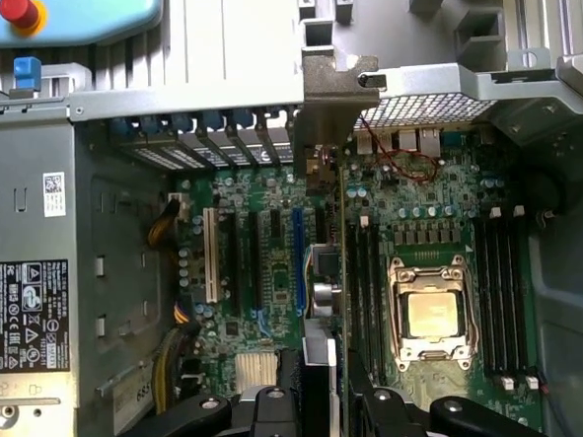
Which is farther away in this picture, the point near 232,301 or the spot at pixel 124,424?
The point near 232,301

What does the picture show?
It shows the inside of an open computer case, with a green motherboard, an exposed processor socket and a black gripper at the bottom edge.

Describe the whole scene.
An open metal computer case is seen from above, with a green circuit board inside. A processor sits in its socket on the right with memory slots on both sides, and expansion slots are to the left. Black gripper parts reach in from the bottom, and a blue object with a red button is at the top left.

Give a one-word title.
Computer

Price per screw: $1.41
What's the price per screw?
$1.41

